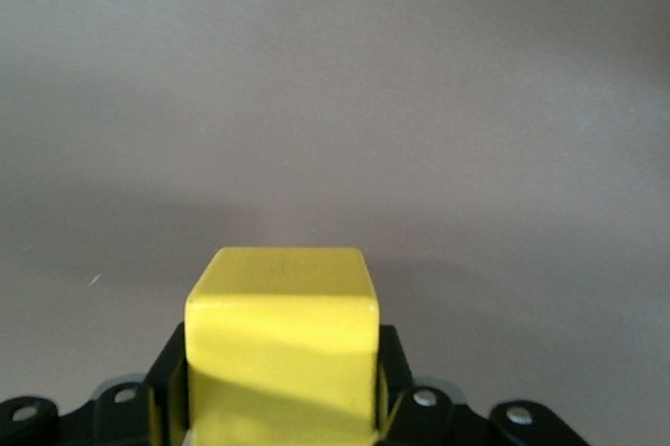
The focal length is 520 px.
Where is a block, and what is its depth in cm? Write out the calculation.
Position in the image: (280, 359)
Edges: (187, 364), (375, 357)
Size in the image = sqrt((375 - 187)^2 + (364 - 357)^2) = 188 px
True size ≈ 4.9 cm
Distance from the camera = focal length * true size / size in the image = 520 * 4.9 / 188 = 13.6 cm
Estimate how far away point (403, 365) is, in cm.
13.1
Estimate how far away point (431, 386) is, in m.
0.118
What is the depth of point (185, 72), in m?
0.256
